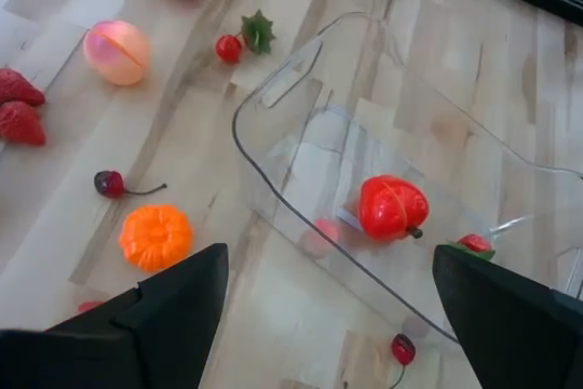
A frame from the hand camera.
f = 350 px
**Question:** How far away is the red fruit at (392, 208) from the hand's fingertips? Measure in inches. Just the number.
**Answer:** 7.3

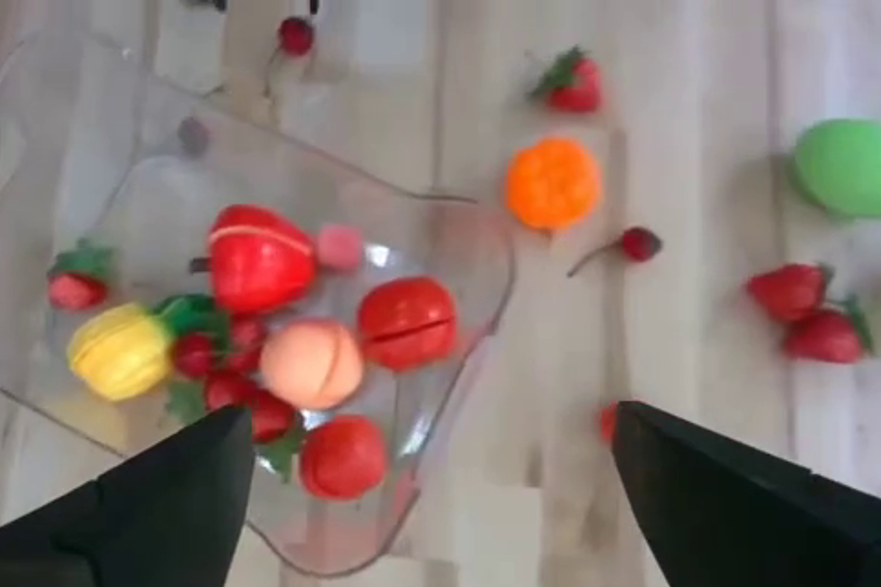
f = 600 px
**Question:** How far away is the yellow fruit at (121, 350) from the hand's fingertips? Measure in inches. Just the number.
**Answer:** 9.9

